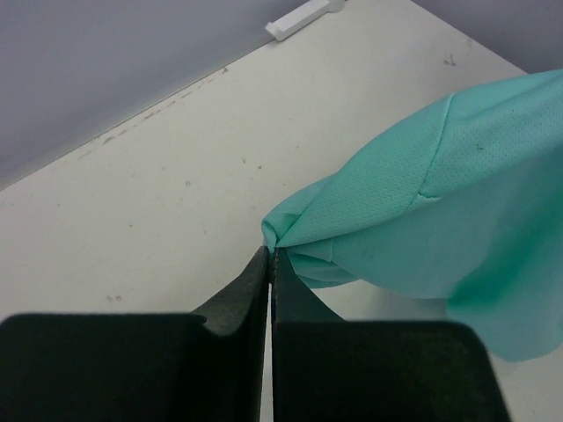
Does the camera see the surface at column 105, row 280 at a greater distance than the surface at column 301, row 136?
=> No
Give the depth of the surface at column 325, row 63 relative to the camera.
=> That's 25.0in.
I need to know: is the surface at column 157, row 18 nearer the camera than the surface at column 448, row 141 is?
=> No
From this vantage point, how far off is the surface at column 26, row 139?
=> That's 19.5in.
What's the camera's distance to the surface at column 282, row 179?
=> 20.3in, roughly.
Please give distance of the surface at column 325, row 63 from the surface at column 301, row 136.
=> Around 7.1in, point to point.
